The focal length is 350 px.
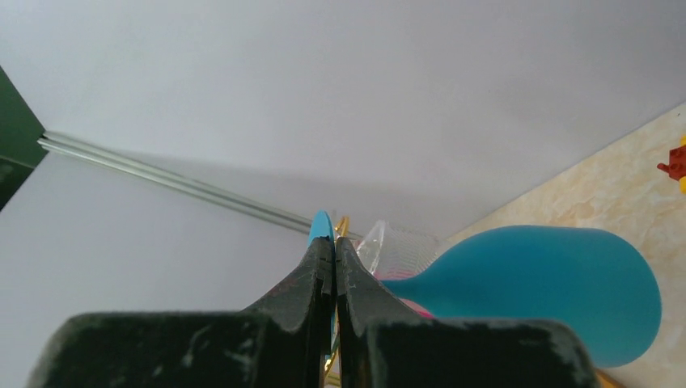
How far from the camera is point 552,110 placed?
0.450 metres

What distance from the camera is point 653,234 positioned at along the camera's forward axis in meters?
0.375

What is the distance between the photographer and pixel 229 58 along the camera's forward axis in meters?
0.502

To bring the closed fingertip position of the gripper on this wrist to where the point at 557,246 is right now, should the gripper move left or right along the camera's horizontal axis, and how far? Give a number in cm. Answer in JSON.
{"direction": "right", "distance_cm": 11.6}

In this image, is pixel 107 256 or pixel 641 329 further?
pixel 107 256

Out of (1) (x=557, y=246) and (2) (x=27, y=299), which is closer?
(1) (x=557, y=246)

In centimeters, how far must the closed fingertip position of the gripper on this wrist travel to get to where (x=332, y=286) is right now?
4.7

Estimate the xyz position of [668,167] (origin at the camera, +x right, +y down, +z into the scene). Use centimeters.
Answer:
(33.9, -3.0, 36.0)

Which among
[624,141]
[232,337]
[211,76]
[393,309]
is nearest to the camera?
[232,337]

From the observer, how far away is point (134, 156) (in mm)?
804

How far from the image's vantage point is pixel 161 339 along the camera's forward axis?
32 mm

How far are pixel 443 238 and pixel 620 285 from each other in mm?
646

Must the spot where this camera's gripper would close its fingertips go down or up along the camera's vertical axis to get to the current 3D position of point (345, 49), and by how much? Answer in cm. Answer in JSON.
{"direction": "up", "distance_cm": 20.9}

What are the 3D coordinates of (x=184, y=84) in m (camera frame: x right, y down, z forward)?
(-0.259, -0.183, 0.567)

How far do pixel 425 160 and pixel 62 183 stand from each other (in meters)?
0.790

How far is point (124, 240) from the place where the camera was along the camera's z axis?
76.5 cm

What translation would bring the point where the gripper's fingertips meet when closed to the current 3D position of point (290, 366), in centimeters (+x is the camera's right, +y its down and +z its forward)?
(-0.4, 0.4, -9.9)

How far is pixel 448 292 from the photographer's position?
17.1cm

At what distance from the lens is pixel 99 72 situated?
1.916ft

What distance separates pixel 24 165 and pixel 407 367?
1.745m

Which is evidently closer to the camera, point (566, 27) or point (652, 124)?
point (566, 27)

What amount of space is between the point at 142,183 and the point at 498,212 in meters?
0.790

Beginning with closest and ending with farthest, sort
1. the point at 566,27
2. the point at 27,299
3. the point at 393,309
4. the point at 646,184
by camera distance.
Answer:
1. the point at 393,309
2. the point at 566,27
3. the point at 646,184
4. the point at 27,299

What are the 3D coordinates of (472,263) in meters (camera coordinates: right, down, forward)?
(0.065, 0.034, 0.176)

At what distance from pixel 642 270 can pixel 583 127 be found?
1.129 ft

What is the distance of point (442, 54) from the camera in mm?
424

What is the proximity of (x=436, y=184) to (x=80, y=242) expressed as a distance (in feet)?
2.451
